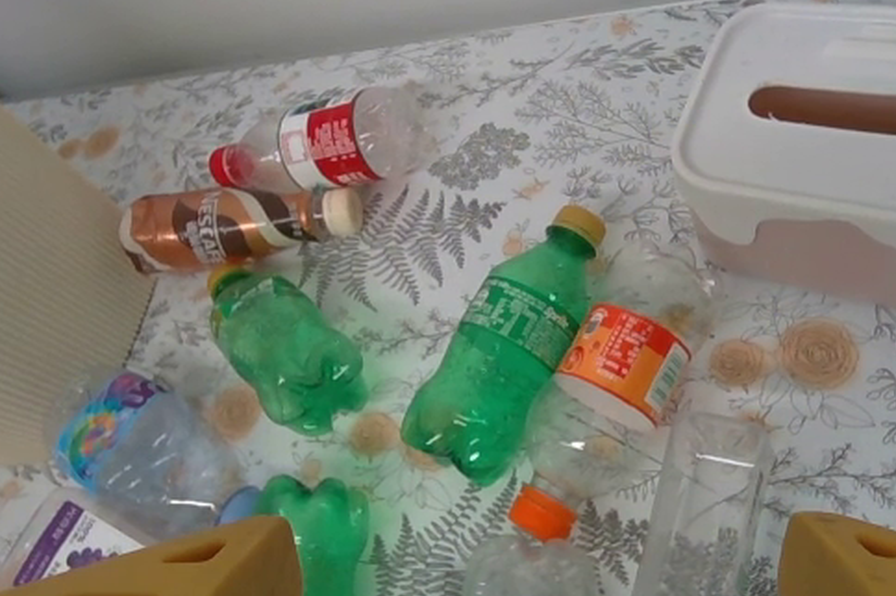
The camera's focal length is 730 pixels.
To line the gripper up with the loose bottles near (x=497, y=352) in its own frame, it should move 2.0 centimeters to the left and 12.2 centimeters down.
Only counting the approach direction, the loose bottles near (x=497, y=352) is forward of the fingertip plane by 24.8 centimeters.
